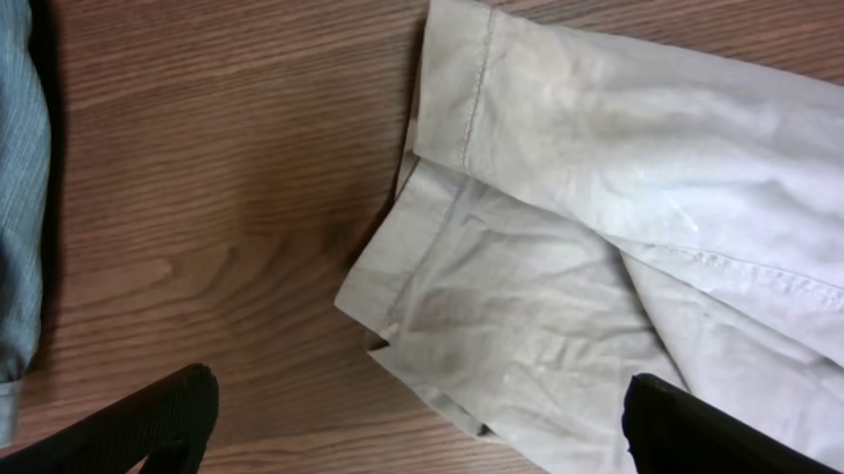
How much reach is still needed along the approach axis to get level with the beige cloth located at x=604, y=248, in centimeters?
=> 15 cm
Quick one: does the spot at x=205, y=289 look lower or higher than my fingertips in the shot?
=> higher
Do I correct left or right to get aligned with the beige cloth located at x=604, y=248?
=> right
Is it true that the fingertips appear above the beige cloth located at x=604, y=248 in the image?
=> no
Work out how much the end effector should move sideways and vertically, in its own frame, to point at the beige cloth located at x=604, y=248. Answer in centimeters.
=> right: 10 cm, down: 4 cm
